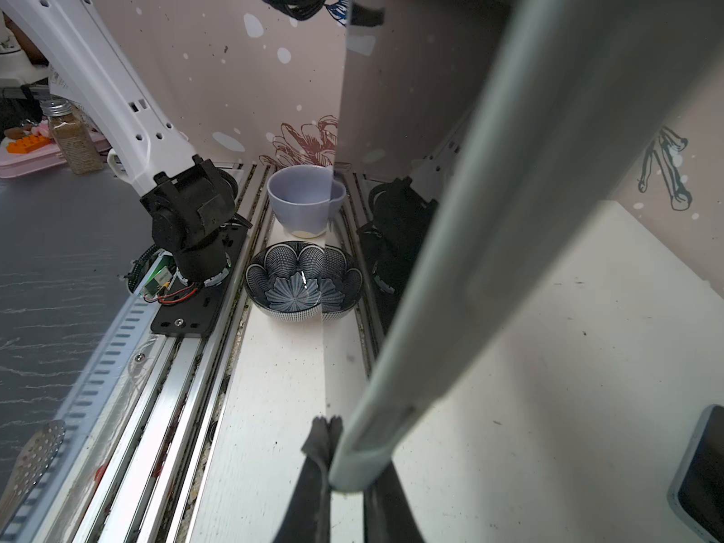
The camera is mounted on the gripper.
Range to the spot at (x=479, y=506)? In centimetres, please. 27.8
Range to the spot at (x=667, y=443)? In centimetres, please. 33.4
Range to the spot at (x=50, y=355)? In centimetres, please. 32.9
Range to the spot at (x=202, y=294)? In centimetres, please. 39.6
